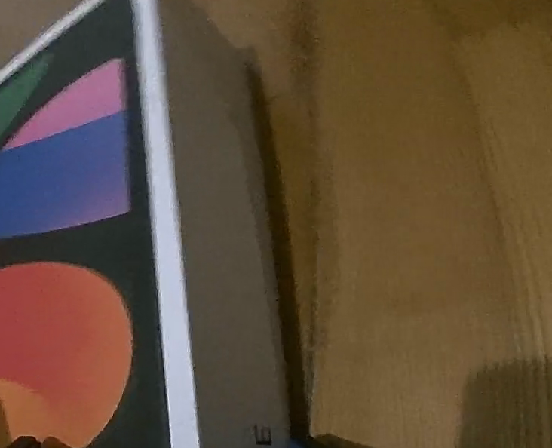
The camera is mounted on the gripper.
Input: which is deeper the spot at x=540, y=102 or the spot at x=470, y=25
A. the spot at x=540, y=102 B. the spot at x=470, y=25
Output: B
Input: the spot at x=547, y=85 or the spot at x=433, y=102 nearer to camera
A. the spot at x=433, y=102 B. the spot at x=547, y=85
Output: B
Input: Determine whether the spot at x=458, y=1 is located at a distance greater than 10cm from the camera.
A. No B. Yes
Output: B
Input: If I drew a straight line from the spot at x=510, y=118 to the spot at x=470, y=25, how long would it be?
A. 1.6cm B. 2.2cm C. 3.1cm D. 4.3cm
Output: D
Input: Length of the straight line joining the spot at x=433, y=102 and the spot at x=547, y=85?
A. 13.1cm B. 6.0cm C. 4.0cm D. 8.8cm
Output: C
